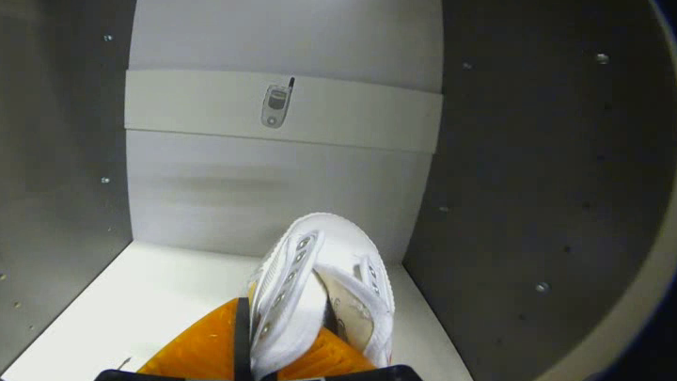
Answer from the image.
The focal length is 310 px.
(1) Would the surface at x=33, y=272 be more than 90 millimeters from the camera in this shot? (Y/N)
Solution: Y
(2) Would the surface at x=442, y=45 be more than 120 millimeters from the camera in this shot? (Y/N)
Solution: Y
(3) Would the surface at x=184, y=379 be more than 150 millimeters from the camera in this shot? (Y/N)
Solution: N
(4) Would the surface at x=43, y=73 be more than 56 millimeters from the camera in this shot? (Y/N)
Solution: Y
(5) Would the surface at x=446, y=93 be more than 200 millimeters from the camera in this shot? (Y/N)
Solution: Y
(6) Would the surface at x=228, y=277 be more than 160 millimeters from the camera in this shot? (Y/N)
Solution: Y
